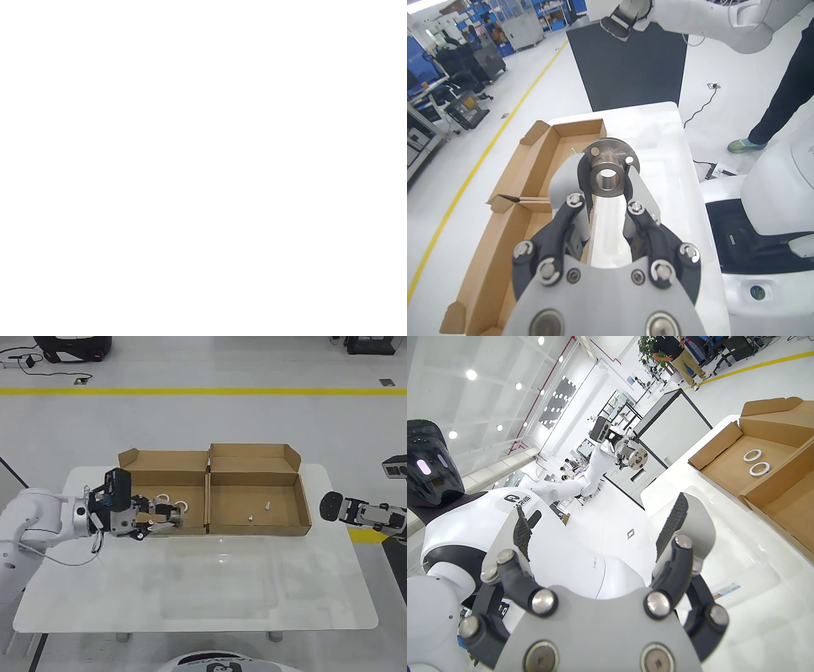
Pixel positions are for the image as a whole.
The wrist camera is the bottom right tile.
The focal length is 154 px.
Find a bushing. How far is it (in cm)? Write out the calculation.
Pixel: (638, 459)
Edge pixels: (629, 466), (645, 450)
Size in pixels = sqrt((645 - 629)**2 + (466 - 450)**2) = 23 px
Real size ~ 5.6 cm
Distance from the camera = focal length * real size / size in pixels = 154 * 5.6 / 23 = 37.5 cm
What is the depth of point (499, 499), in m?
0.383
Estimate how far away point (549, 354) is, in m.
4.386
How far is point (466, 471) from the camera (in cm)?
463.6
